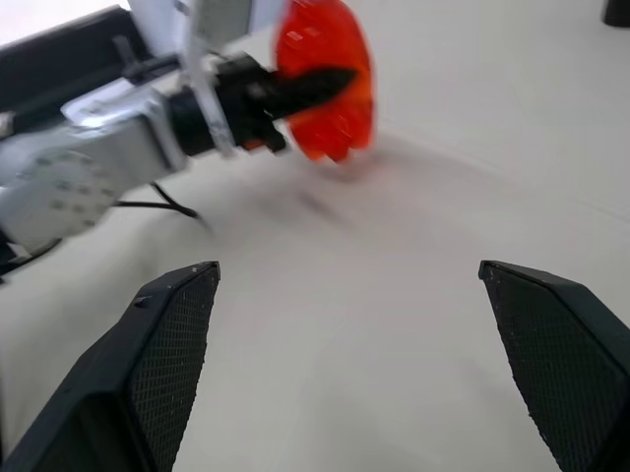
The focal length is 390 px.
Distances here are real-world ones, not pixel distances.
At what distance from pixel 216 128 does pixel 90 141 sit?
0.263ft

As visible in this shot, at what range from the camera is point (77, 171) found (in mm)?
243

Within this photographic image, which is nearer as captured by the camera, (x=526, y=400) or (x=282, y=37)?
(x=526, y=400)

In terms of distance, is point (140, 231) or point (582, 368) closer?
point (582, 368)

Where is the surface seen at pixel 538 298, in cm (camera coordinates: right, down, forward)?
(4.6, 1.3, 7.8)

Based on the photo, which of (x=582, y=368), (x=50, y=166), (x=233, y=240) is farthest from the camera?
(x=233, y=240)

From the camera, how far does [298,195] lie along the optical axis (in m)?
0.35

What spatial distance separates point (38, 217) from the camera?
0.787 feet

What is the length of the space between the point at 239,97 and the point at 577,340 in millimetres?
257

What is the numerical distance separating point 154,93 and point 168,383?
0.823 ft

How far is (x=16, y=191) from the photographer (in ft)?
0.75

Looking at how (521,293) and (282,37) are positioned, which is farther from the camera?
(282,37)

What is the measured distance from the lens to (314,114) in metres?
0.31

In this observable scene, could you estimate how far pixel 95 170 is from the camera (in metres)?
0.25

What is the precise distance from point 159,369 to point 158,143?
238 millimetres

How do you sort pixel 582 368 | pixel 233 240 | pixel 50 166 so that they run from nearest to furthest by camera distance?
pixel 582 368
pixel 50 166
pixel 233 240

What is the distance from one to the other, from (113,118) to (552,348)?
0.897 feet

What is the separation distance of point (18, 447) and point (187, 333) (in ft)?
0.11

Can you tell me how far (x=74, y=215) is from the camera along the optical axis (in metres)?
0.25

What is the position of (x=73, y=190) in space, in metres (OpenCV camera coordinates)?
(-0.150, -0.028, 0.245)

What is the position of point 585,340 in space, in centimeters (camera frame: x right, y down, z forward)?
(4.6, 1.8, 6.5)

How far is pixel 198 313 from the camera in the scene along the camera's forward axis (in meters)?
0.09

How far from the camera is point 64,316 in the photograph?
12.05 inches
